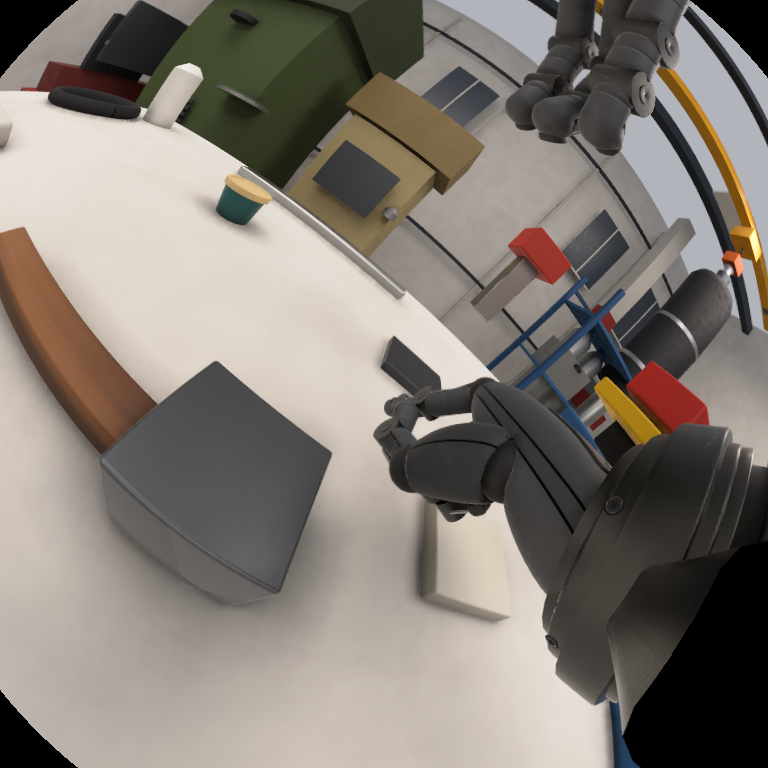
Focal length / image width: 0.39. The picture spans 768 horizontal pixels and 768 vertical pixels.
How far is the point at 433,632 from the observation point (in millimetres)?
130

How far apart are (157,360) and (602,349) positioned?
10.339ft

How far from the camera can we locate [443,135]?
4.543 feet

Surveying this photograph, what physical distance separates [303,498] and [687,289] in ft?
12.295

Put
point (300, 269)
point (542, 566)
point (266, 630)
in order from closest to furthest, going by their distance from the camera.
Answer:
point (542, 566)
point (266, 630)
point (300, 269)

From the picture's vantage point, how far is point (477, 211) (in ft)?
13.262

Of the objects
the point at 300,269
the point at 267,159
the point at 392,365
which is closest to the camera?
the point at 392,365

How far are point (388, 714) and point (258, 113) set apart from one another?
216.5 cm

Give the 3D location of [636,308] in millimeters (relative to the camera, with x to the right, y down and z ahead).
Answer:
(4796, -1434, 4053)

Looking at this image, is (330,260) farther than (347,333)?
Yes

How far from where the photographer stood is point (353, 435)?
0.213m

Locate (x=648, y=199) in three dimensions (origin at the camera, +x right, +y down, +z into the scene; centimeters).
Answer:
(500.1, -348.9, 318.6)

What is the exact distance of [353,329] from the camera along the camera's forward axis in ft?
1.130

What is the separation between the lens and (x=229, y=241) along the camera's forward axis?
275mm

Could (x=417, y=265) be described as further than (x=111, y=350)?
Yes

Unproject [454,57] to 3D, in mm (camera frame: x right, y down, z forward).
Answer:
(1184, -5482, 2658)

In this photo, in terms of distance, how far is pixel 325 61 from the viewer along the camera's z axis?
1.023 m

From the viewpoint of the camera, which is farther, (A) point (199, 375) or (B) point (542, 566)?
(A) point (199, 375)

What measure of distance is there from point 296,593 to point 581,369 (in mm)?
2806

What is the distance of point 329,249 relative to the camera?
1.748ft

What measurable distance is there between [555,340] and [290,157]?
280.4 cm

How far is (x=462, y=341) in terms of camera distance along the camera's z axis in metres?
5.120

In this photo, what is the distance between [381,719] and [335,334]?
12.33 inches
